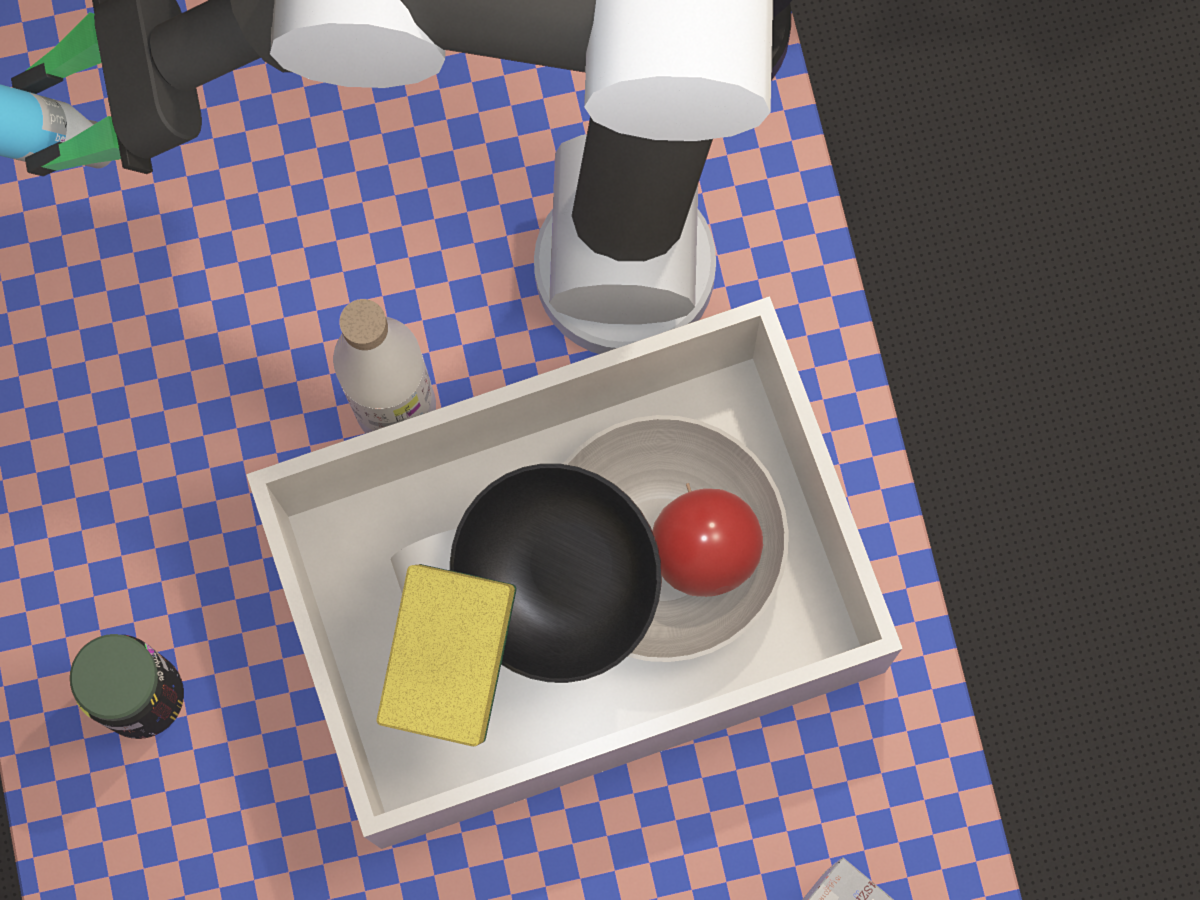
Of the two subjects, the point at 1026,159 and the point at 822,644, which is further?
the point at 1026,159

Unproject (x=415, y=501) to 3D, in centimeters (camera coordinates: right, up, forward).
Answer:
(-13.4, -3.7, 184.2)

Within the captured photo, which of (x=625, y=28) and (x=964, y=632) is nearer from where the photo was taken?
(x=625, y=28)

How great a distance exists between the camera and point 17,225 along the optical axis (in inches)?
74.64

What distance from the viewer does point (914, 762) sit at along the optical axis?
5.900 feet

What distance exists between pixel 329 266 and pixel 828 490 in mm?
426

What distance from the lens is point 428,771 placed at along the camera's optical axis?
1799 millimetres

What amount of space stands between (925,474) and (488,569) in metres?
0.870

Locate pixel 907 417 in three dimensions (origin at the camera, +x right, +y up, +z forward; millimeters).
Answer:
(307, 32, 2526)

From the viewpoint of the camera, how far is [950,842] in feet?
5.858

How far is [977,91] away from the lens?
2.601 meters

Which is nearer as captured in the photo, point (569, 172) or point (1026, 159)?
point (569, 172)

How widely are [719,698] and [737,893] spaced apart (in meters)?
0.172

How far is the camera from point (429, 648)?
169.5cm

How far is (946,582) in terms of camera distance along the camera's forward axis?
2.489 meters

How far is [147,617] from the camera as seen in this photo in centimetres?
182.9

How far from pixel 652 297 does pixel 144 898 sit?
1.818ft
